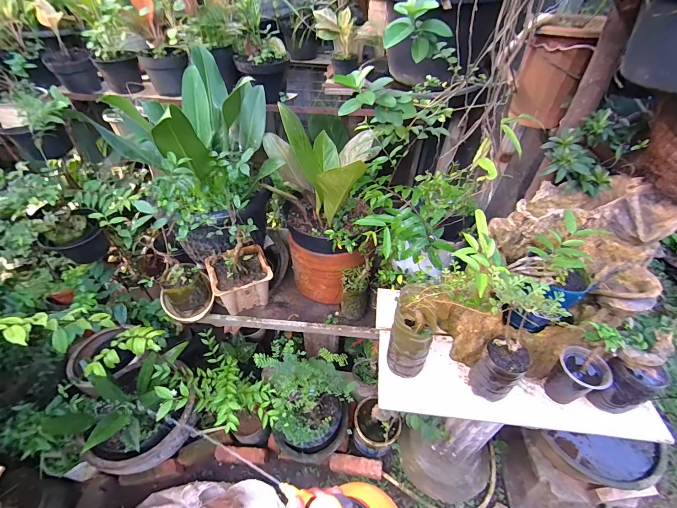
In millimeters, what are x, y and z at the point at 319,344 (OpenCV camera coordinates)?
(-81, 393, 1374)

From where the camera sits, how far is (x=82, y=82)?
1323 mm

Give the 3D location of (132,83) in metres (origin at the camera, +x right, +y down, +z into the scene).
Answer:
(-0.855, -0.707, 1.313)

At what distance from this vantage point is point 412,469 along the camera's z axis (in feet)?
4.01

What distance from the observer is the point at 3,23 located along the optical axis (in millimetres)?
1196

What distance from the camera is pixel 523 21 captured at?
60.5cm

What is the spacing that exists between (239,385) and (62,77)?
141.8 cm

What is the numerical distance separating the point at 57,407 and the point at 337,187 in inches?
46.24

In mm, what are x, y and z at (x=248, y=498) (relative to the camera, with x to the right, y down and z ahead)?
(-336, 906, 1173)

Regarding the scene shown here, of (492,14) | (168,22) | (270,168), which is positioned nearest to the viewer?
(492,14)

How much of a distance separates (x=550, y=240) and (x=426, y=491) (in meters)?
1.11

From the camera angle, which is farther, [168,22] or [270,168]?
[168,22]

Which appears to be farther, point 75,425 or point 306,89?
point 306,89

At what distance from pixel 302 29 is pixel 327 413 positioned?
63.74 inches

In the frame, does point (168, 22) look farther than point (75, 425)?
Yes

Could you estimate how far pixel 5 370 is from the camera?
1.11m

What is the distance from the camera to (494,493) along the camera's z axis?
1.19 metres

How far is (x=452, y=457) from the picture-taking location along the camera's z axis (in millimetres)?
1114

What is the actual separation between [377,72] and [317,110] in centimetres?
30.6

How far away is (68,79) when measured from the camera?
1293mm

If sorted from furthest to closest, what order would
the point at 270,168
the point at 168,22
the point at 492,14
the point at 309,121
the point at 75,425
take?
the point at 309,121, the point at 168,22, the point at 75,425, the point at 270,168, the point at 492,14

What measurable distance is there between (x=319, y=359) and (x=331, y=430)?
249mm

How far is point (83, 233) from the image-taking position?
3.248ft
